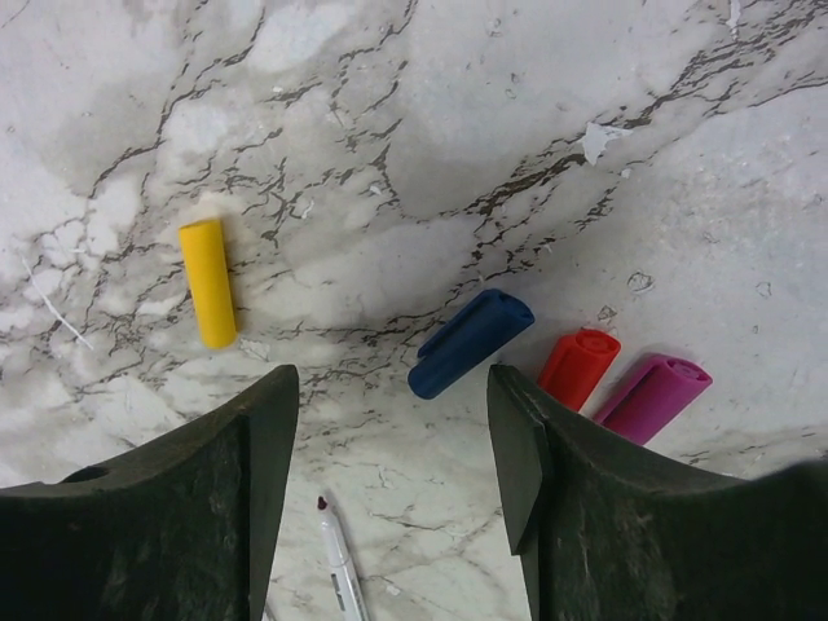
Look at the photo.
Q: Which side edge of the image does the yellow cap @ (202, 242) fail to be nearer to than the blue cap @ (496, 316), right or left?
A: right
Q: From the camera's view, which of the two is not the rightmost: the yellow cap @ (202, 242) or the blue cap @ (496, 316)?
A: the yellow cap
